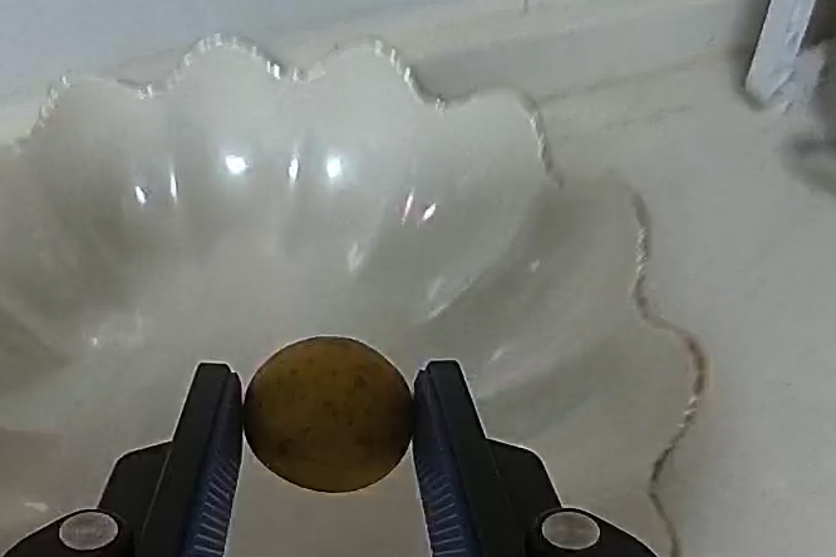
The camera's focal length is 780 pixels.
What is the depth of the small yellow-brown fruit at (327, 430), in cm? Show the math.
True size ≈ 2.5 cm
Endpoints: (327, 336), (327, 491)
Size in the image = 491 - 336 = 155 px
Depth = focal length * true size / size in the image = 780 * 2.5 / 155 = 12.6 cm
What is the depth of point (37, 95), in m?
0.326
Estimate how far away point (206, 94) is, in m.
0.317
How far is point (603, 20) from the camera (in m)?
0.363
